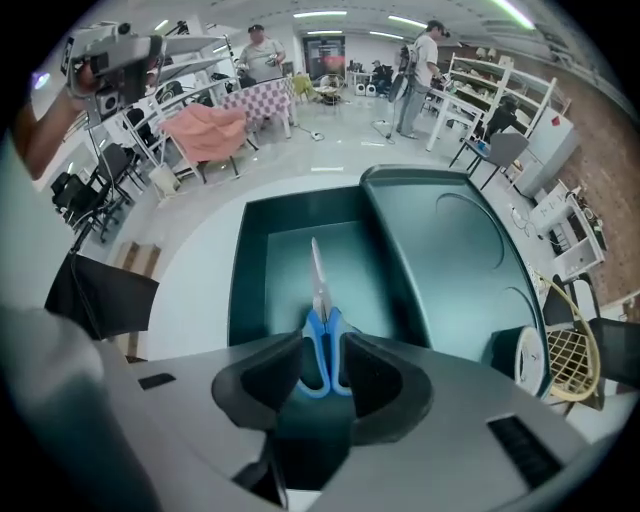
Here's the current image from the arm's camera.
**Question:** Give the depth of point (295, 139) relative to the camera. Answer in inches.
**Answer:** 71.8 in, roughly.

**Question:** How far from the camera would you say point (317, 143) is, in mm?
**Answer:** About 1719 mm.

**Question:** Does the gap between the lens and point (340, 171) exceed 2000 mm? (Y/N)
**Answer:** N

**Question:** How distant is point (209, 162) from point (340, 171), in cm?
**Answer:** They're about 194.6 cm apart.

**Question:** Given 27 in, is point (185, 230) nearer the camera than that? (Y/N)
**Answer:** N

